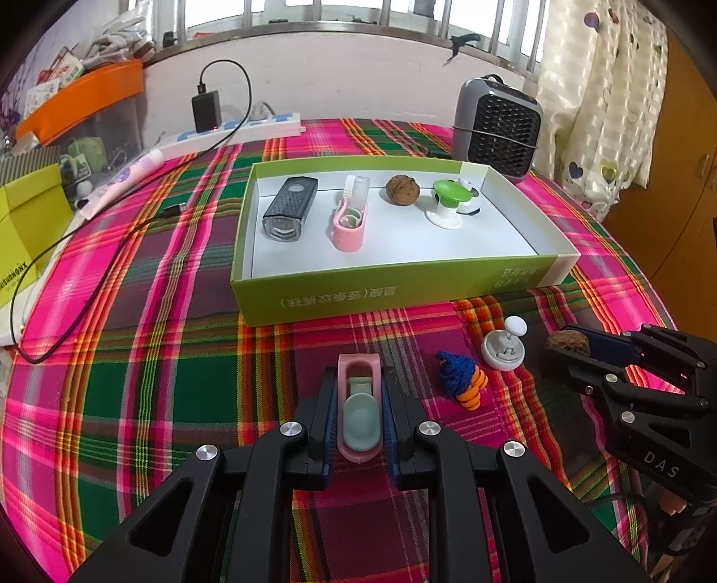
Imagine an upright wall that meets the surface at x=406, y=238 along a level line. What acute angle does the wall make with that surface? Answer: 88°
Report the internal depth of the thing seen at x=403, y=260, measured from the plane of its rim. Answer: 3.6 cm
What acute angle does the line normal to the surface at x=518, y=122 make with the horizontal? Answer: 3°
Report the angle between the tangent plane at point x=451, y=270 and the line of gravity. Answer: 2°
